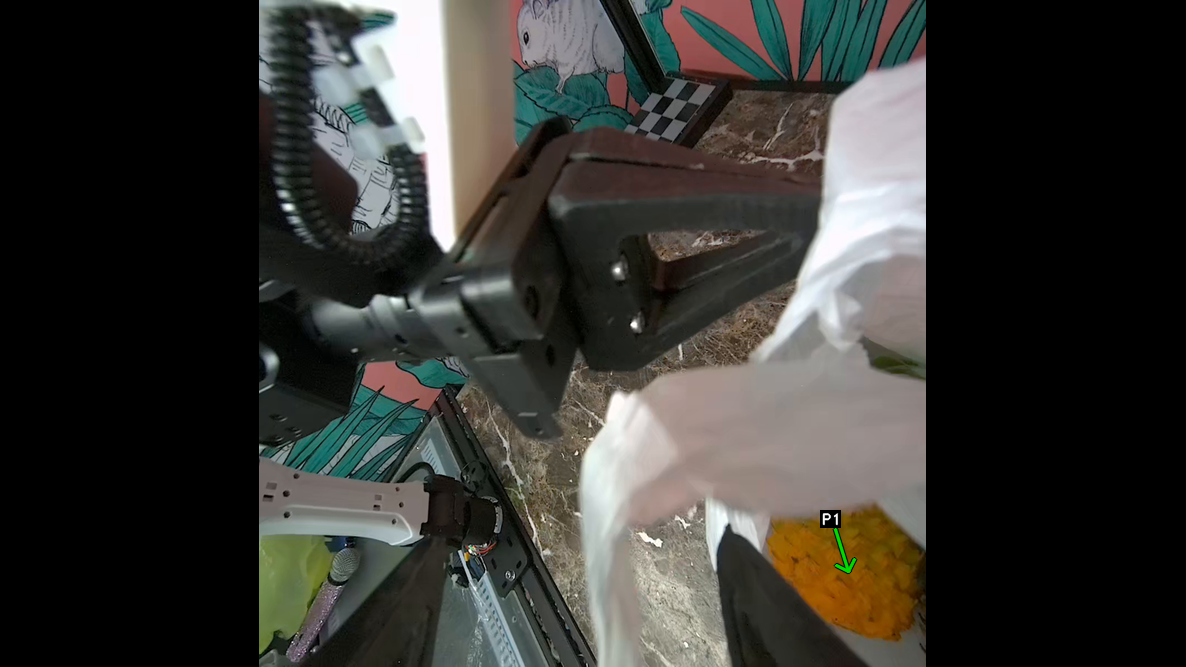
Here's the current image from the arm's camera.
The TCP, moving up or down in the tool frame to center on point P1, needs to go 168 mm down.
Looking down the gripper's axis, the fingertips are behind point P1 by 110 mm.
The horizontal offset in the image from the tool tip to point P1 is 195 mm to the right.
